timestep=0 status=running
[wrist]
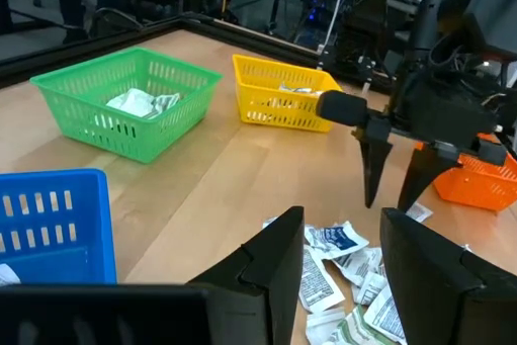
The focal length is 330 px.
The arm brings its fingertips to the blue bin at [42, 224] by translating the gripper 17.8 centimetres left, 4.8 centimetres down and 8.3 centimetres forward.
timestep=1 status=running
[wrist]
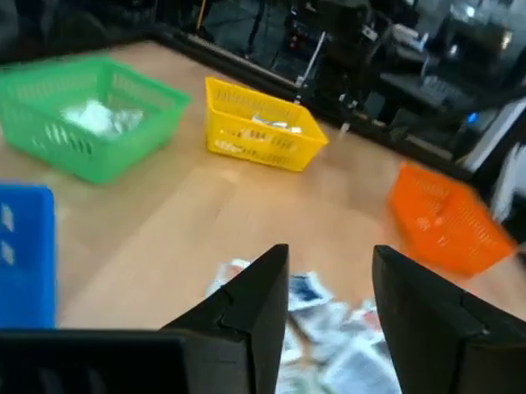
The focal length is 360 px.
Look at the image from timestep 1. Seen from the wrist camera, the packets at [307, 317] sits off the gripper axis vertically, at 12.2 centimetres down.
